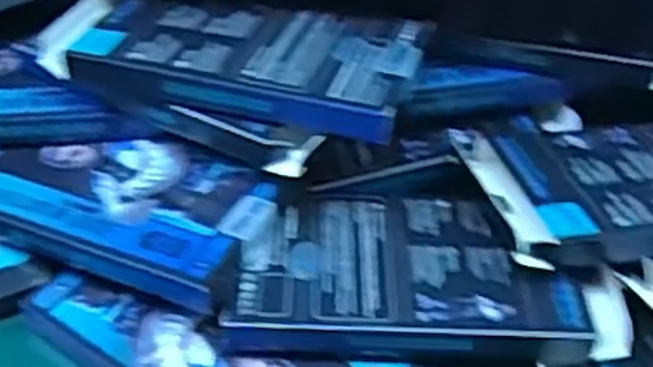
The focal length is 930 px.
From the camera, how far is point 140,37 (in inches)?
17.74

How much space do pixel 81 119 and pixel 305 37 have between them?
4.87 inches

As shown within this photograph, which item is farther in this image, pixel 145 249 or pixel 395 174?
pixel 395 174

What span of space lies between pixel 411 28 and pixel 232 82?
99mm

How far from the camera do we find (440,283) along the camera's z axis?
42.5 centimetres

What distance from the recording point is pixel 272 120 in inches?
16.83

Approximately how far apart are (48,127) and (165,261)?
117 mm

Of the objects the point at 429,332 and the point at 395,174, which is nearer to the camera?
the point at 429,332

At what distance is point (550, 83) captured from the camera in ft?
1.61

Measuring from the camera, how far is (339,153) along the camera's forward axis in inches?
19.59

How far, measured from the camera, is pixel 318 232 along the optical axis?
0.45 m

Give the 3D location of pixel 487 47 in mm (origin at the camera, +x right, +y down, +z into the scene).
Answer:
(86, -72, 496)

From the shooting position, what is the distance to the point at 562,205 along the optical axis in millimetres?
433

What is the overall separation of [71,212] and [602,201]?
249mm

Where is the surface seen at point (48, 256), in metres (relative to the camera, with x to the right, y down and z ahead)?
(-0.135, 0.035, 0.449)

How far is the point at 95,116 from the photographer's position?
476 millimetres

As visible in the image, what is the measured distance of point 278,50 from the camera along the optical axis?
1.460 ft

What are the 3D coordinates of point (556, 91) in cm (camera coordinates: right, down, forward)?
(12.1, -4.9, 49.1)

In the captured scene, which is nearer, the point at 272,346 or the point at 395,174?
the point at 272,346

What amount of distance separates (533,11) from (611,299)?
17.1cm

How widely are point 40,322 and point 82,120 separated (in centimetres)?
10.9
